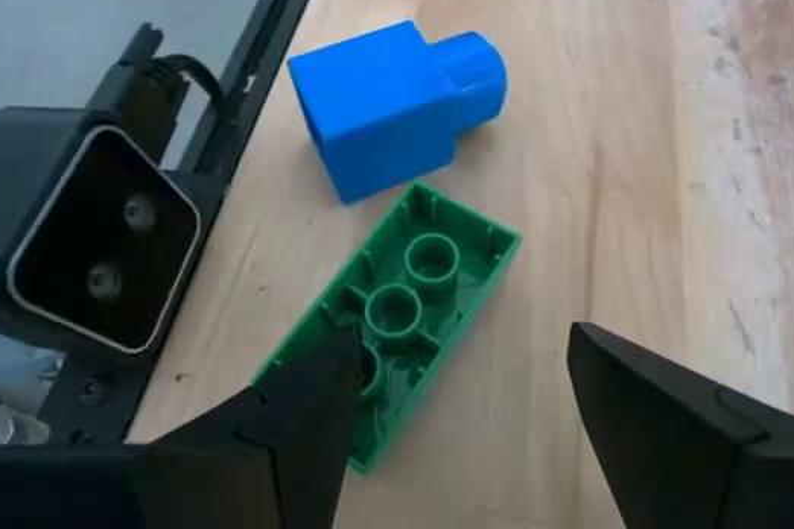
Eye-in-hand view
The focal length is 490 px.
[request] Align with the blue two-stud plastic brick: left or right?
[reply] Horizontally, the blue two-stud plastic brick is offset from the gripper to the left.
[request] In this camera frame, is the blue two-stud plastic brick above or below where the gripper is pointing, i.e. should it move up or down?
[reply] To point straight at the blue two-stud plastic brick, the robot's hand shifts in its camera picture up.
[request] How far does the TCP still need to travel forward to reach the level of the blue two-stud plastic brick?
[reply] Along where the gripper points, the separation between its tips and the blue two-stud plastic brick is 3.8 centimetres.
